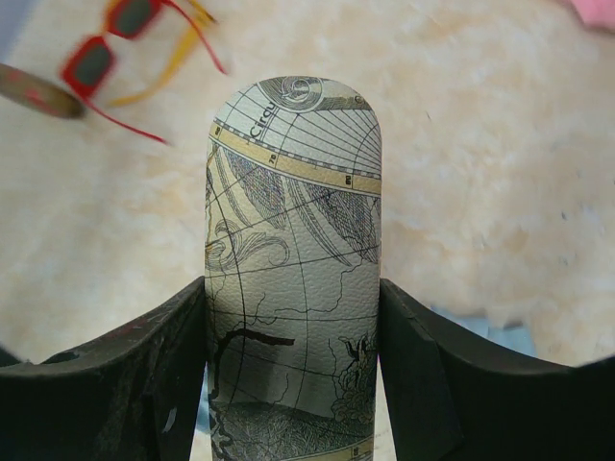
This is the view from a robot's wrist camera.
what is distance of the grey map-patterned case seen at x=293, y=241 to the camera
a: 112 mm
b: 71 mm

a: 112 mm

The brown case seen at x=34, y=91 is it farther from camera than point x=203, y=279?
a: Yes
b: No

a: Yes

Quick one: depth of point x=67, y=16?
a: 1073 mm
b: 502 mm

b: 502 mm

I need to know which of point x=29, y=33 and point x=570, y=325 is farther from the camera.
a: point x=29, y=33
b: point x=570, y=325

a: point x=29, y=33

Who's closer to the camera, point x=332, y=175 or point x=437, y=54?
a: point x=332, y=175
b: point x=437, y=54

a: point x=332, y=175

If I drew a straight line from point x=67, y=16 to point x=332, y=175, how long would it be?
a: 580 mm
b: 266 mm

a: 580 mm

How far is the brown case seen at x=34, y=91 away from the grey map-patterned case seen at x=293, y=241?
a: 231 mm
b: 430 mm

b: 430 mm

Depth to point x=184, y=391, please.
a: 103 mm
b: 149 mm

a: 103 mm

